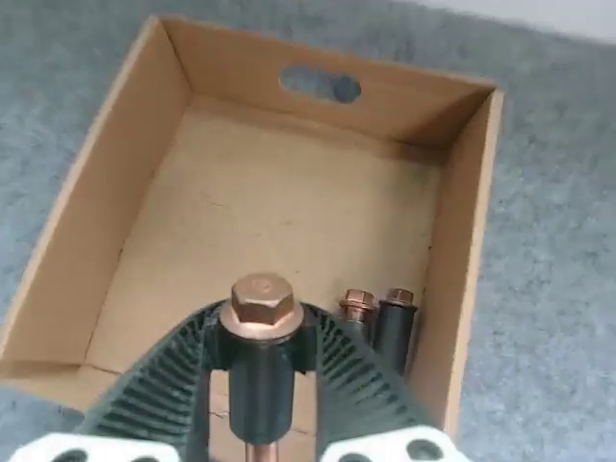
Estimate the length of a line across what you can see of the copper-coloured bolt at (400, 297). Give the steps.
Real size: about 1.4 cm
Edges: (386, 295), (412, 299)
Size in pixels = sqrt((412 - 386)^2 + (299 - 295)^2) = 26 px
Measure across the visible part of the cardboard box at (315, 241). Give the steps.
Real size: about 19.1 cm
Edges: (56, 203), (479, 265)
Size in pixels = sqrt((479 - 56)^2 + (265 - 203)^2) = 428 px
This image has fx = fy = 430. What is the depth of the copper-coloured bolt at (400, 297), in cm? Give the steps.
Depth = focal length * real size / size in pixels = 430 * 1.4 / 26 = 23.2 cm
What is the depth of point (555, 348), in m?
0.24
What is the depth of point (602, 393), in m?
0.23
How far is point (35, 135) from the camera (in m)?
0.30
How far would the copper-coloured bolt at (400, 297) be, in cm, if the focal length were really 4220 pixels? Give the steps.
Depth = focal length * real size / size in pixels = 4220 * 1.4 / 26 = 227.2 cm
